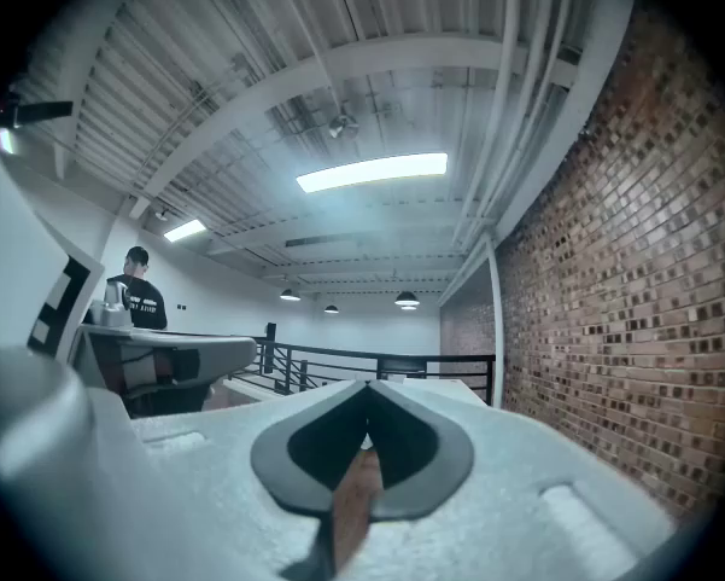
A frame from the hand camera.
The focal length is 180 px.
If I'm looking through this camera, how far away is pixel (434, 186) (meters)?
2.101 meters
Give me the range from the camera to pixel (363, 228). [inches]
102.8 inches
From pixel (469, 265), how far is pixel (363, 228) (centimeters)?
232.8 centimeters
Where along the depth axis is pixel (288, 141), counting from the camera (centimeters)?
153.9 centimeters
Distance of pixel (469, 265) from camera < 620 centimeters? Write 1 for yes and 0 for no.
1
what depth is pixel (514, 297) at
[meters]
1.768 meters
